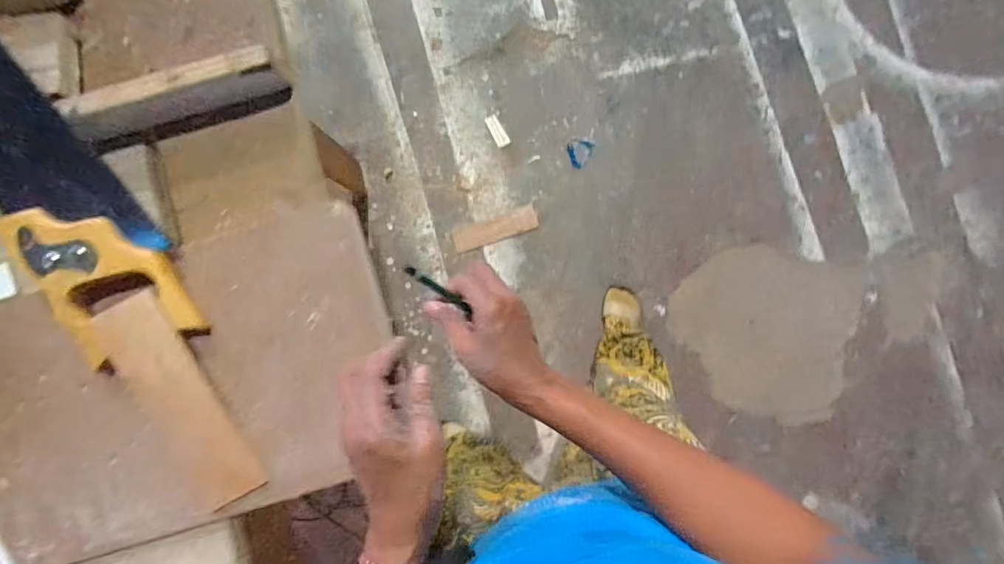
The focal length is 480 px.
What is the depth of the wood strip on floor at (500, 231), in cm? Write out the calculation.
Endpoints: (452, 243), (537, 215)
Actual size ≈ 21.9 cm
Size in the image = √((537 - 452)² + (243 - 215)²) = 89 px
Depth = focal length · actual size / size in the image = 480 · 21.9 / 89 = 118.1 cm
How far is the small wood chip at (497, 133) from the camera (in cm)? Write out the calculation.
Endpoints: (488, 116), (505, 147)
Actual size ≈ 8.7 cm
Size in the image = √((505 - 488)² + (147 - 116)²) = 35 px
Depth = focal length · actual size / size in the image = 480 · 8.7 / 35 = 119.3 cm
